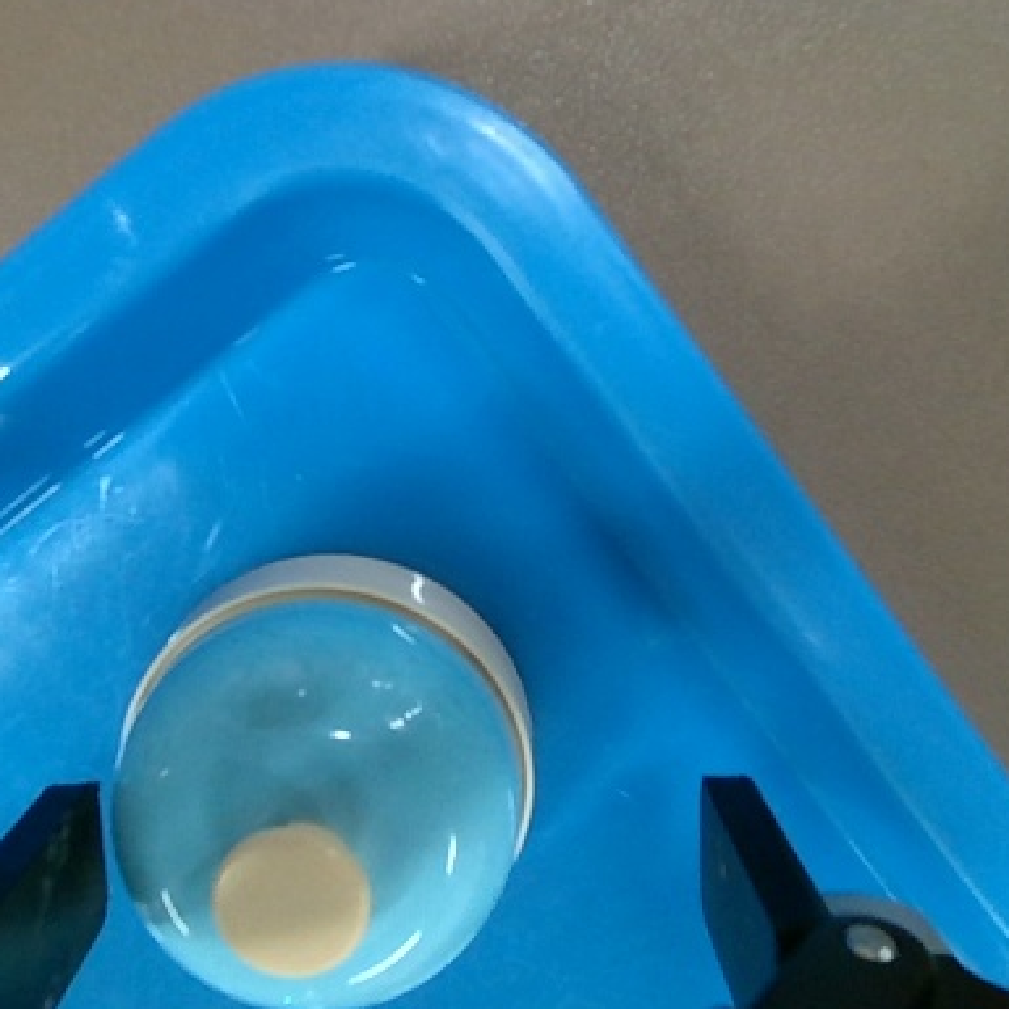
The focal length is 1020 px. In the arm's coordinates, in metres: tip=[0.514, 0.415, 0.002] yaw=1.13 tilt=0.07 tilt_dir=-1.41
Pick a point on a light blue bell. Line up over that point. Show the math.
Light blue bell: pixel (326, 782)
Going straight down, the gripper lands at: (400, 797)
Offset right in the picture: about -0.005 m
Offset up in the picture: about 0.021 m
Picture right, in the arm's axes = (cos(yaw), sin(yaw)) = (cos(1.13), sin(1.13)) = (0.427, 0.904)
Picture up, in the arm's axes = (-sin(yaw), cos(yaw)) = (-0.904, 0.427)
Move = offset right * picture right + offset up * picture up = -0.005 * (0.427, 0.904) + 0.021 * (-0.904, 0.427) = (-0.021, 0.004) m
New position = tip + move = (0.514, 0.415) + (-0.021, 0.004) = (0.493, 0.419) m
Distance to move = sqrt((-0.021)^2 + 0.004^2) = 0.021 m
Lined up before moving (within 0.02 m)? 0.021 >= 0.02, so no
